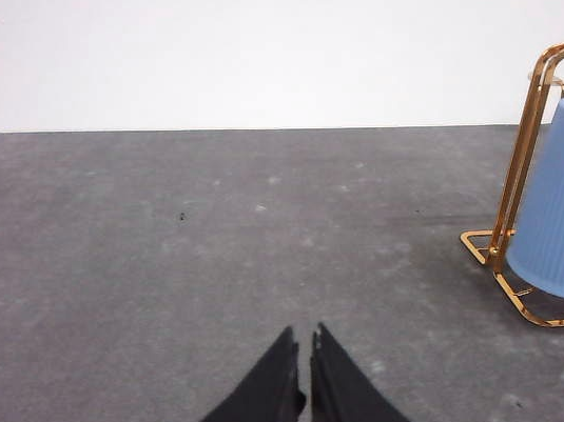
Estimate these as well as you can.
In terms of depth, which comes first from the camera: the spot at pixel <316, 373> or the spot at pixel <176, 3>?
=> the spot at pixel <316, 373>
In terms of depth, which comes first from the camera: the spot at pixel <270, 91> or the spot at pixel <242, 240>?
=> the spot at pixel <242, 240>
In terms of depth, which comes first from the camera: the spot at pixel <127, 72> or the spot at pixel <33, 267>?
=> the spot at pixel <33, 267>
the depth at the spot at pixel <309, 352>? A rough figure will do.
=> 0.11 m
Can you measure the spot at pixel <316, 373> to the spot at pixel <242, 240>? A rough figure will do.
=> 0.34 m
